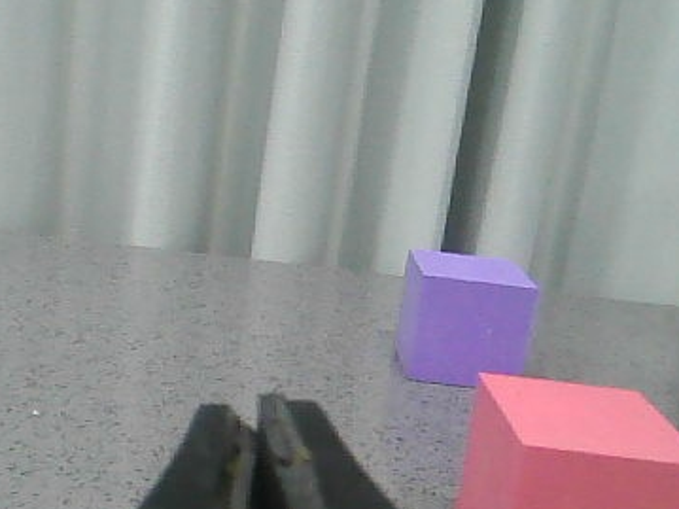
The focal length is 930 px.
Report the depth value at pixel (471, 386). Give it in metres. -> I'd say 0.513 metres.
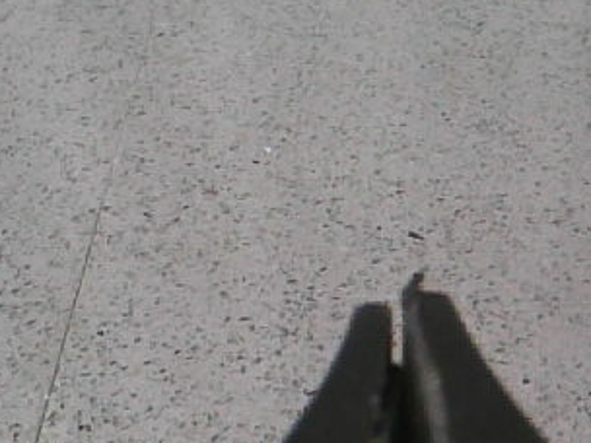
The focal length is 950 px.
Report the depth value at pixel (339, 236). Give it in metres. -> I'd say 0.372 metres.
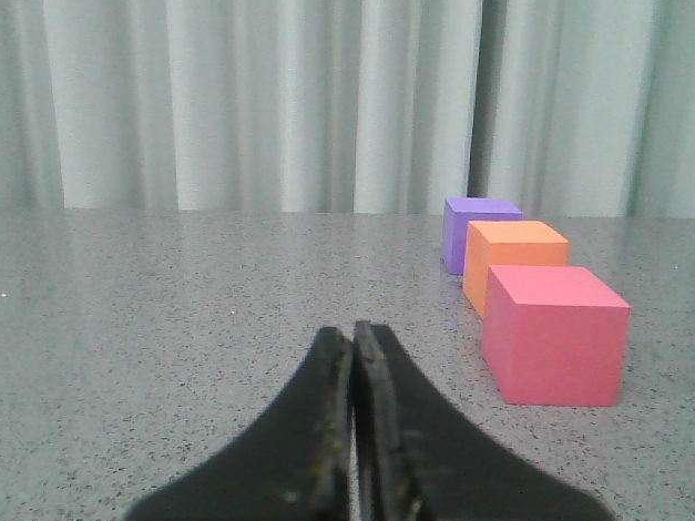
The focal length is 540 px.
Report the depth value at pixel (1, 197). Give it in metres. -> I'd say 0.721 metres.
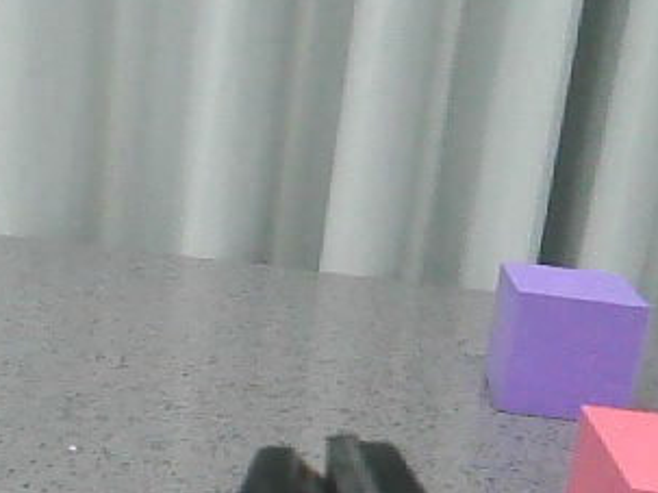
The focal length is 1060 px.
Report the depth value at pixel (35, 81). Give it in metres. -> I'd say 0.698 metres.
